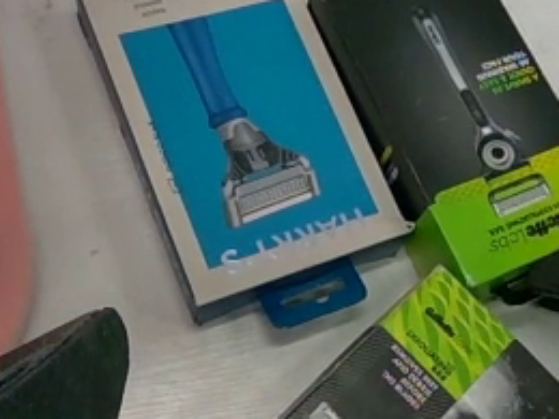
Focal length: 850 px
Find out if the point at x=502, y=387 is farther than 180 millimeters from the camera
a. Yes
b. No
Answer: a
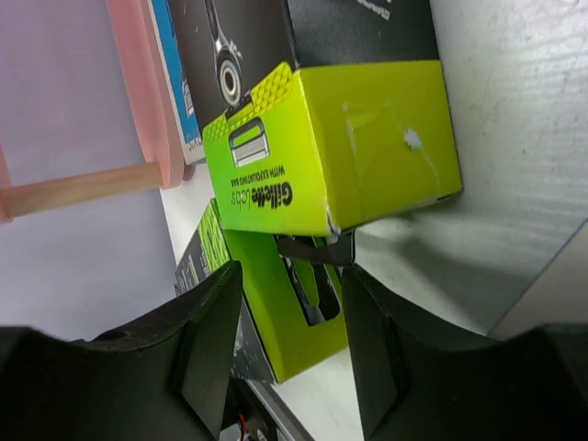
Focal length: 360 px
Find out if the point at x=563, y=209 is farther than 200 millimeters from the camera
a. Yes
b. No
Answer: b
